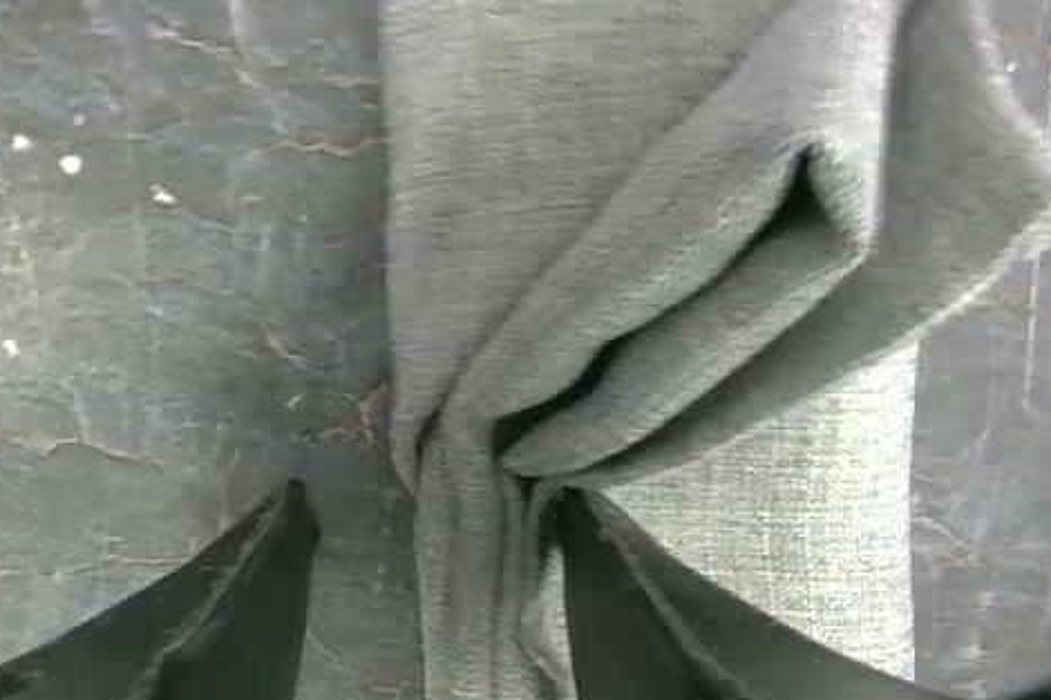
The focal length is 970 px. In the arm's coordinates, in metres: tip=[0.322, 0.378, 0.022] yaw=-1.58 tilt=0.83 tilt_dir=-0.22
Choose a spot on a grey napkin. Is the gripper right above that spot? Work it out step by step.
Grey napkin: at (665, 126)
Where the gripper would land: (434, 505)
Error right in the image: about 0.026 m
Error up in the image: about 0.054 m
Image right, in the arm's axes = (cos(yaw), sin(yaw)) = (cos(-1.58), sin(-1.58)) = (-0.009, -1.000)
Image up, in the arm's axes = (-sin(yaw), cos(yaw)) = (1.000, -0.009)
Move = error right * image right + error up * image up = 0.026 * (-0.009, -1.000) + 0.054 * (1.000, -0.009) = (0.054, -0.026) m
New position = tip + move = (0.322, 0.378) + (0.054, -0.026) = (0.376, 0.352) m
Length of the move = sqrt(0.054^2 + (-0.026)^2) = 0.060 m
Lined up (within 0.02 m)? 0.060 >= 0.02, so no
